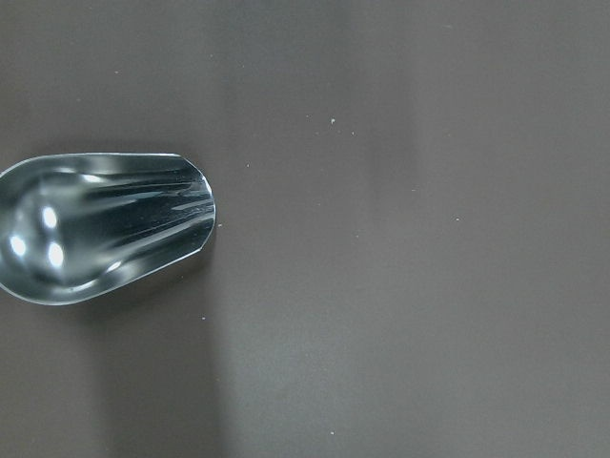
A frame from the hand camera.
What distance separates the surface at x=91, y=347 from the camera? Approximately 325 millimeters
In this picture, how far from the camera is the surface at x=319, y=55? Approximately 317 millimeters
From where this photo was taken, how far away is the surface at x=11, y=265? Approximately 286 millimeters
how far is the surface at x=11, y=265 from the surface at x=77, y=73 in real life Approximately 139 millimeters
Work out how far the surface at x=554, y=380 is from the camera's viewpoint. Approximately 341 millimeters
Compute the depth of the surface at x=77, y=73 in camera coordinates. Approximately 312 millimeters
